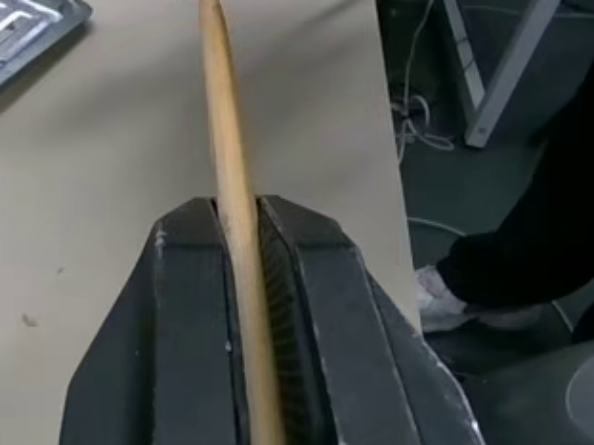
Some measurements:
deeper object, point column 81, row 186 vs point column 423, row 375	point column 81, row 186
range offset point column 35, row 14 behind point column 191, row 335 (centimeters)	22.5
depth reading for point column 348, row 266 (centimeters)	7.8
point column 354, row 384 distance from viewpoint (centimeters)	6.7
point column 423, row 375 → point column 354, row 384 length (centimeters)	0.7
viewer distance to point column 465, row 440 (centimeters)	6.6
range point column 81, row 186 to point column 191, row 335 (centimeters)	16.8
